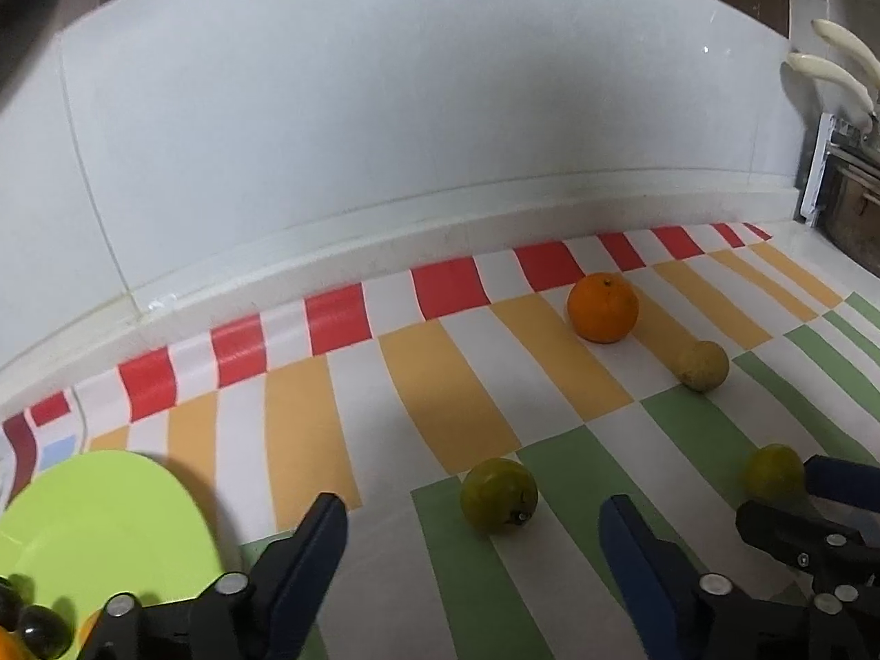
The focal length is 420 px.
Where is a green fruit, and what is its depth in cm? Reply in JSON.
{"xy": [499, 505], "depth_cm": 14.1}
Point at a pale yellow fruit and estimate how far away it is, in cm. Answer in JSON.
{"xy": [702, 367], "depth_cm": 19.3}
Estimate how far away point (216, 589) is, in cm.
6.7
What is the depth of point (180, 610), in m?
0.064
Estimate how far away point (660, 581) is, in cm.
7.3
